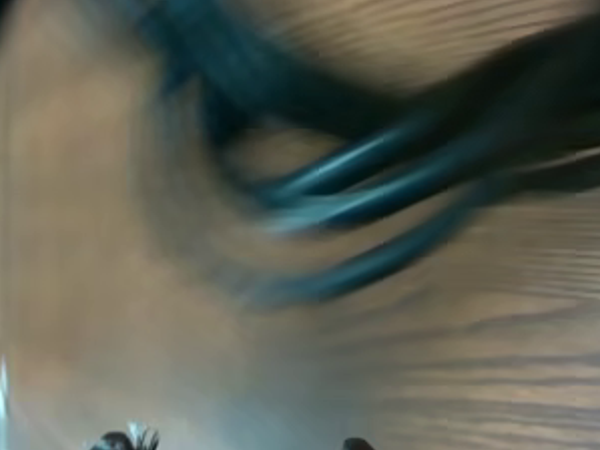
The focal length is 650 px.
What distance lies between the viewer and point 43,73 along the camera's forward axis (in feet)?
2.35

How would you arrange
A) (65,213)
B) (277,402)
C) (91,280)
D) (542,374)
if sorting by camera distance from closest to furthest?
(542,374)
(277,402)
(91,280)
(65,213)

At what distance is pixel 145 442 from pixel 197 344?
0.12 m

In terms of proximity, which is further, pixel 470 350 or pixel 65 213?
pixel 65 213

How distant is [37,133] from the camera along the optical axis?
728 mm

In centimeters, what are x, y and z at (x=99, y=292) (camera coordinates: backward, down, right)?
(-59.5, 6.3, -18.8)

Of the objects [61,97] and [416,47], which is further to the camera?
[61,97]

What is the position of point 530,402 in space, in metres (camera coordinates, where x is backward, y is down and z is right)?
(-0.283, 0.075, 0.097)

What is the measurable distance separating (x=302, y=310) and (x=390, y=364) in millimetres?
71

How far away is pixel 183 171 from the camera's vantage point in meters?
0.49

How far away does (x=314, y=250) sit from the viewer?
38.3 cm

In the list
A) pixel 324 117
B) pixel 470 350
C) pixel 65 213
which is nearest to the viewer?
pixel 470 350

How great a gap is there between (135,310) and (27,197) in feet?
0.97

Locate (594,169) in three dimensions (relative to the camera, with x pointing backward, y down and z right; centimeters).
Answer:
(-26.5, -2.2, 11.5)

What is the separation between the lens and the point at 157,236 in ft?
1.70

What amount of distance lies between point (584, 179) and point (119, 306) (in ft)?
1.35

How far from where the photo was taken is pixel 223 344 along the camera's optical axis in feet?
1.46

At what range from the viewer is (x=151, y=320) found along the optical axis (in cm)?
52.0

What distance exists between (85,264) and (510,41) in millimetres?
460

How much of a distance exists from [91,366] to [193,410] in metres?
0.18

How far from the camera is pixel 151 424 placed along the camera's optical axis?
52.0 centimetres

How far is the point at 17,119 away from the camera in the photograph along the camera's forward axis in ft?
2.54

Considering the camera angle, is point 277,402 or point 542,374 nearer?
point 542,374
